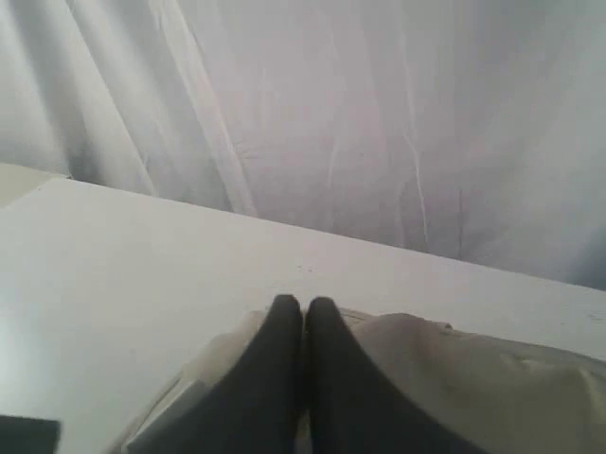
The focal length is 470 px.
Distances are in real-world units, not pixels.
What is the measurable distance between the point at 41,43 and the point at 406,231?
2.415 ft

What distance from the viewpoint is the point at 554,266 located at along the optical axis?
1.776ft

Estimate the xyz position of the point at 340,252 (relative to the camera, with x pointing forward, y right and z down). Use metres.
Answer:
(0.614, 0.051, 0.059)

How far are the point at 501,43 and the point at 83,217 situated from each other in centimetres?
70.7

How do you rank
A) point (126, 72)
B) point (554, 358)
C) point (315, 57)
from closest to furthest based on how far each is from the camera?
point (554, 358), point (315, 57), point (126, 72)

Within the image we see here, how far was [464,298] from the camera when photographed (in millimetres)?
504

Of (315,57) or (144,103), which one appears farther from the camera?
(144,103)

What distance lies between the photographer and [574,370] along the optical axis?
1.282 feet

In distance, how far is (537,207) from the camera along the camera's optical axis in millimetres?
516

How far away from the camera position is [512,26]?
42.6cm

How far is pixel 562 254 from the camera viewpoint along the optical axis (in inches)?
20.78

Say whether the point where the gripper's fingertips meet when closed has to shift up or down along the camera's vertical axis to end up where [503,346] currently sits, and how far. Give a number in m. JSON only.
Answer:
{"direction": "down", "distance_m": 0.096}

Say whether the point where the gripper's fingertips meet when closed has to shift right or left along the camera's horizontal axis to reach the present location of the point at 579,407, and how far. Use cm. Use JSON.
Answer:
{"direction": "right", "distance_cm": 21.4}

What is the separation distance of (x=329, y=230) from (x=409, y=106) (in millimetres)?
266

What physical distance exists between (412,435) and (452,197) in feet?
1.790

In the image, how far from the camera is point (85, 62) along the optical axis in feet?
2.747

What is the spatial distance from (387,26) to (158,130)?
49.3cm

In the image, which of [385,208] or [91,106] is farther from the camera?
[91,106]

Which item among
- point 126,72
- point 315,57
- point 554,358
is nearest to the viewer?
point 554,358

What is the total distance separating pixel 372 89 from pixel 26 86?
2.439 feet

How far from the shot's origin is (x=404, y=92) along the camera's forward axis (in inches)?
20.95

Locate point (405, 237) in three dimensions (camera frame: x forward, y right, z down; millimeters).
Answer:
(664, 148, 44)

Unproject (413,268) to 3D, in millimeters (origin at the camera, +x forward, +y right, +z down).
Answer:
(560, 134, 73)

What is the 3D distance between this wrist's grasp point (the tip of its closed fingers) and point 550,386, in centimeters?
34.6

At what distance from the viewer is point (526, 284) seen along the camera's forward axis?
0.501m

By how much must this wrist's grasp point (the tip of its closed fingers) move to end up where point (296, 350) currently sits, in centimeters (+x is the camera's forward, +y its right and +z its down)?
(-2.7, 0.0, -0.3)

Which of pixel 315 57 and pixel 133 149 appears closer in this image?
pixel 315 57
